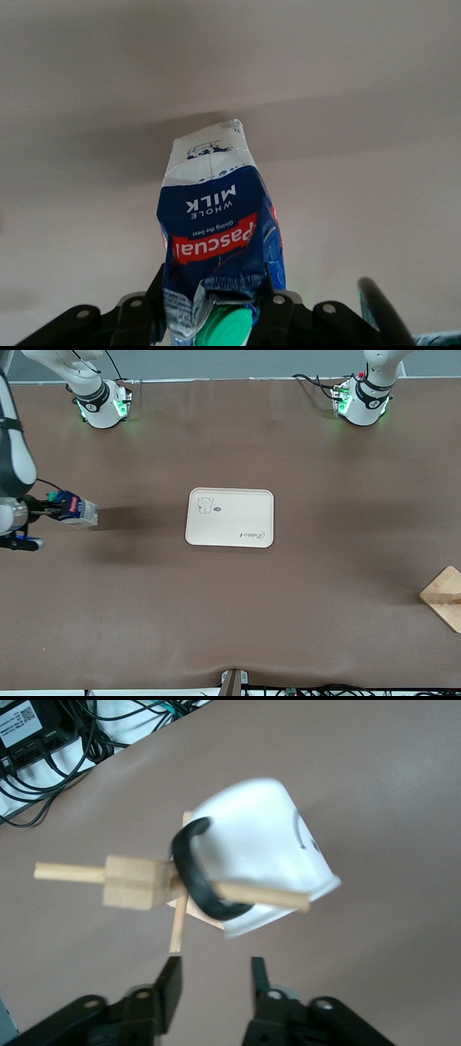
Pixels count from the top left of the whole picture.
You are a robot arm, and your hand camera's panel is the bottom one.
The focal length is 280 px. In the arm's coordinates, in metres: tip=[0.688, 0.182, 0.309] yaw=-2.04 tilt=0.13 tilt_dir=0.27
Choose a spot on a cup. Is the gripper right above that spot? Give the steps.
Cup: pixel (262, 855)
Spot straight below the gripper: (243, 914)
Gap right in the picture ≈ 0.029 m
Gap up in the picture ≈ 0.075 m
Picture right, in the arm's axes = (cos(yaw), sin(yaw)) = (cos(-2.04), sin(-2.04)) = (-0.452, -0.892)
Picture up, in the arm's axes = (-sin(yaw), cos(yaw)) = (0.892, -0.452)
Move = gap right × picture right + gap up × picture up = 0.029 × (-0.452, -0.892) + 0.075 × (0.892, -0.452) = (0.054, -0.060) m
Target = tip + move = (0.688, 0.182) + (0.054, -0.060) = (0.742, 0.122) m
Distance to move = √(0.054² + (-0.060)²) = 0.081 m
Lined up (within 0.02 m)? 0.081 ≥ 0.02, so no
